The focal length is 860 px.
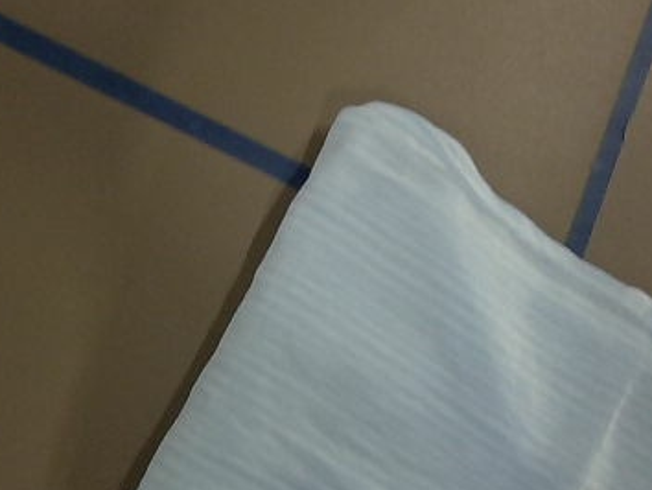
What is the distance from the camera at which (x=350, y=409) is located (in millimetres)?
337

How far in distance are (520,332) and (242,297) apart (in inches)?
4.56

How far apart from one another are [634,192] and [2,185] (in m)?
0.26

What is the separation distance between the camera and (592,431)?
14.08 inches

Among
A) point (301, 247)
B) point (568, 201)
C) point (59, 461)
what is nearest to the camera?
point (59, 461)

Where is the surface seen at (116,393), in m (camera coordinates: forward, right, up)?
(0.317, -0.078, -0.056)

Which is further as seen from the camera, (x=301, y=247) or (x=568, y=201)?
(x=568, y=201)

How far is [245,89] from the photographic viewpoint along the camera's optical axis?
1.112 ft

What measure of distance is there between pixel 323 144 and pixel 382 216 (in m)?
0.04

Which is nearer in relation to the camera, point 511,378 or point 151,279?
point 151,279

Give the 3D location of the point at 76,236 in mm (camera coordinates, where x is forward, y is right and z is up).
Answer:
(318, -93, 3)

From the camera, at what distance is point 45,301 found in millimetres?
314

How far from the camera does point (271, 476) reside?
0.33 metres

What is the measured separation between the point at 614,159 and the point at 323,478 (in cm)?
18.6

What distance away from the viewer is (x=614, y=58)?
383 mm

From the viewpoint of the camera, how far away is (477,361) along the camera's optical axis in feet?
1.15

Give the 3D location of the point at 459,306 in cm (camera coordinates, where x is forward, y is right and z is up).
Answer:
(35.0, 5.4, -2.5)

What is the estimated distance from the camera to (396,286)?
0.34m

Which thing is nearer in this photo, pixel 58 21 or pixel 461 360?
pixel 58 21

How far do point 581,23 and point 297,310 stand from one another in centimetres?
18.0

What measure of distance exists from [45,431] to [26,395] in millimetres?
15

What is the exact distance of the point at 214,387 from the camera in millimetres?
325

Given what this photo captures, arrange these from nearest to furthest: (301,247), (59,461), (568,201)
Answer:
(59,461) → (301,247) → (568,201)
